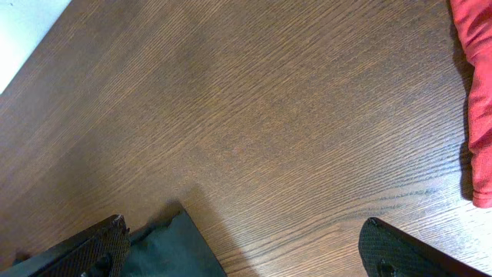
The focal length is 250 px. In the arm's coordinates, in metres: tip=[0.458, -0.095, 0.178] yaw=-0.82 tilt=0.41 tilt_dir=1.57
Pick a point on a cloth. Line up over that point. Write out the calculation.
Cloth: pixel (475, 24)
Where the gripper would land: (296, 145)
Gap right in the image ~ 0.138 m
Gap up in the image ~ 0.109 m
Image right, in the arm's axes = (cos(yaw), sin(yaw)) = (cos(-0.82), sin(-0.82)) = (0.682, -0.731)
Image up, in the arm's axes = (-sin(yaw), cos(yaw)) = (0.731, 0.682)
Move = gap right * image right + gap up * image up = 0.138 * (0.682, -0.731) + 0.109 * (0.731, 0.682) = (0.174, -0.027) m
New position = tip + move = (0.458, -0.095) + (0.174, -0.027) = (0.632, -0.122) m
Length of the move = sqrt(0.174**2 + (-0.027)**2) = 0.176 m
Lined up before moving (within 0.02 m)? 0.176 >= 0.02, so no
